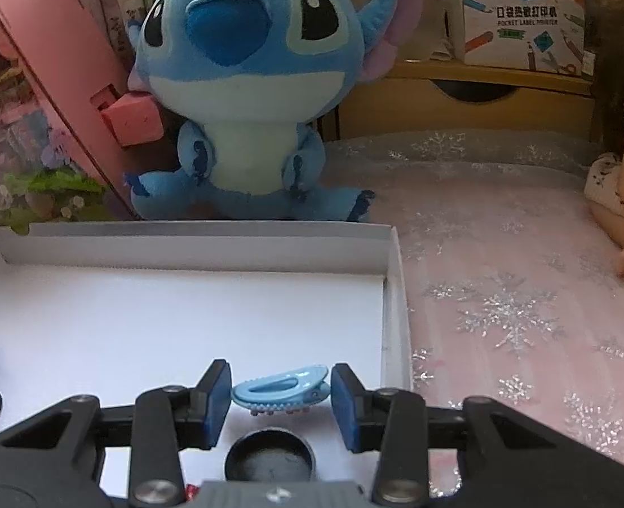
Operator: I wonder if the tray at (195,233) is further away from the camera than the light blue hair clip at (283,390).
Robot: Yes
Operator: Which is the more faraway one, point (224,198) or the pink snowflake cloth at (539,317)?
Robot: Point (224,198)
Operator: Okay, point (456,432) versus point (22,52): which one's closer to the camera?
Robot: Point (456,432)
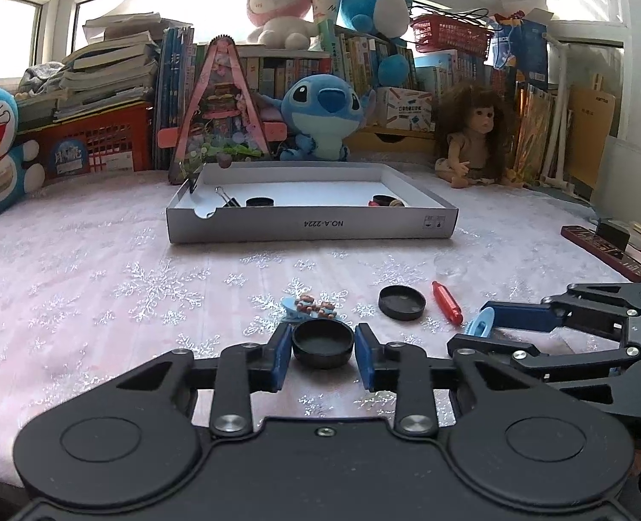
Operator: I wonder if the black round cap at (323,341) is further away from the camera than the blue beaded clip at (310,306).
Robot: No
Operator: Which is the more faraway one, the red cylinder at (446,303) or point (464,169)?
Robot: Point (464,169)
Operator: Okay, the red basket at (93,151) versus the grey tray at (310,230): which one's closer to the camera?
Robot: The grey tray
